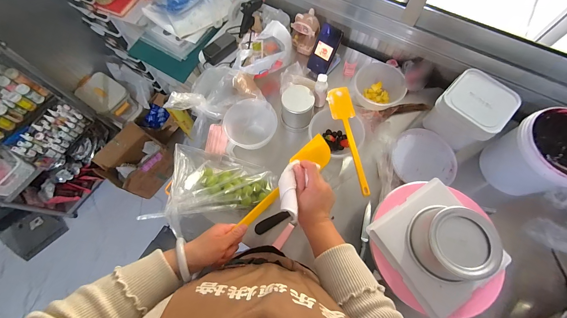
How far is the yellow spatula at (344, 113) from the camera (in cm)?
69.9
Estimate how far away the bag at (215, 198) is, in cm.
63.6
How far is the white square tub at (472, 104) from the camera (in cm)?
74.3
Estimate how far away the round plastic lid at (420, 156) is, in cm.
76.3
